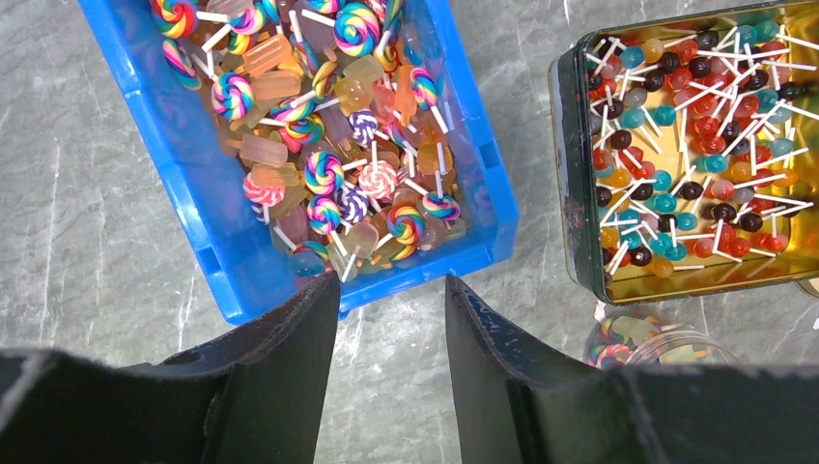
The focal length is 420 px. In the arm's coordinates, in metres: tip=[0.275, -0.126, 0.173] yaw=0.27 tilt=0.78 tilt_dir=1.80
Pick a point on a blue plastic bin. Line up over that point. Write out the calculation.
Blue plastic bin: at (242, 265)
Going straight down, the gripper lands at: (390, 240)
Offset right in the image ≈ -0.078 m
Offset up in the image ≈ -0.008 m
Image right, in the arm's axes = (cos(yaw), sin(yaw)) = (cos(0.27), sin(0.27)) = (0.964, 0.267)
Image up, in the arm's axes = (-sin(yaw), cos(yaw)) = (-0.267, 0.964)
Move = offset right · image right + offset up · image up = -0.078 · (0.964, 0.267) + (-0.008) · (-0.267, 0.964) = (-0.073, -0.029) m
Target = tip + move = (0.275, -0.126) + (-0.073, -0.029) = (0.202, -0.155) m
Distance to move = √((-0.073)² + (-0.029)²) = 0.079 m
Lined up already (within 0.02 m)? 0.079 ≥ 0.02, so no
